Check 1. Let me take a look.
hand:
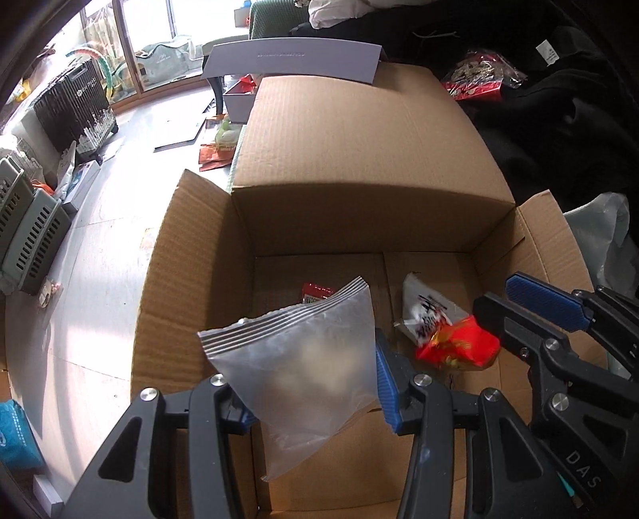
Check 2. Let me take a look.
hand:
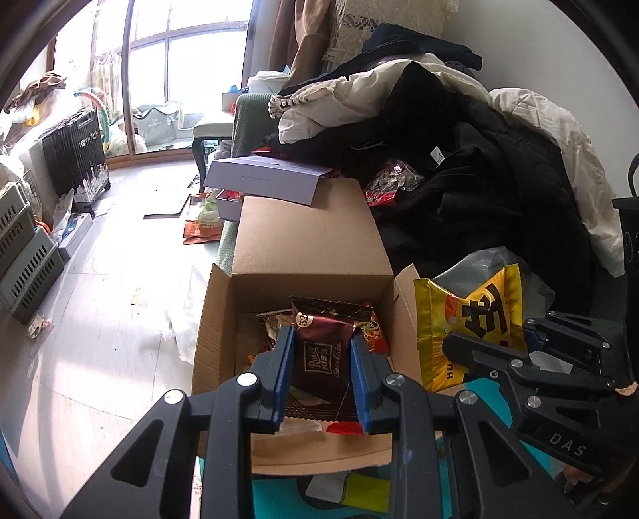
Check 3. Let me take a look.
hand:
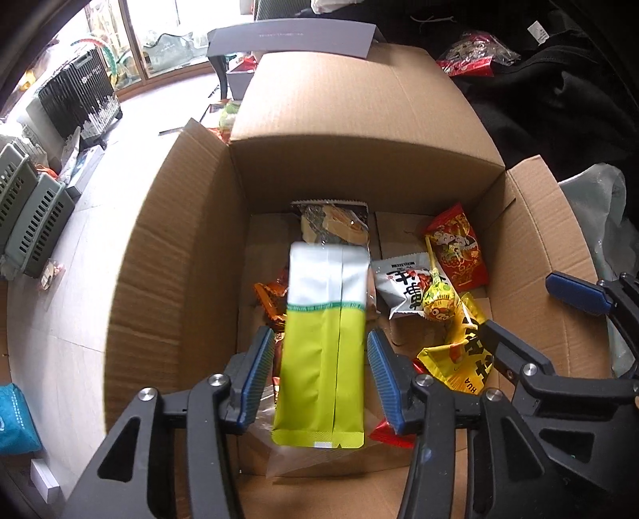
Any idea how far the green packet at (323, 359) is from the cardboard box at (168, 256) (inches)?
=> ~3.8 inches.
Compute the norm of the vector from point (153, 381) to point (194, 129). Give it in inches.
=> ~5.4 inches.
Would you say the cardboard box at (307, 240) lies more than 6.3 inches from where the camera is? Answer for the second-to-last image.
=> Yep.
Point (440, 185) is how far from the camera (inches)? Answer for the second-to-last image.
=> ~12.5 inches.
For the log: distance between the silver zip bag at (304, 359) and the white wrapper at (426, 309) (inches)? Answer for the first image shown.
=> ~5.1 inches.
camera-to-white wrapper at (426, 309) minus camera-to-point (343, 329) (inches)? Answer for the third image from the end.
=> ~3.0 inches.
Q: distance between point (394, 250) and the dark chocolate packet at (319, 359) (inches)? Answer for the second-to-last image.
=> ~12.2 inches.
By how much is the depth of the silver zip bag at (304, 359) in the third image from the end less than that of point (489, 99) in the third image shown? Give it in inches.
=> 3.6 inches.
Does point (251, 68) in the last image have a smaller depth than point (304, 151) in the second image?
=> Yep.
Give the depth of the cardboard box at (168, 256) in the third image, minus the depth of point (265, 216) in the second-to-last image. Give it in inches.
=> -11.2 inches.
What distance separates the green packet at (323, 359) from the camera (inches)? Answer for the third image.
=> ~5.2 inches.
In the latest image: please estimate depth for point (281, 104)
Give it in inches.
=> ~6.2 inches.
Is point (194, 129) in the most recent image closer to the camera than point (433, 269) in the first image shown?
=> Yep.
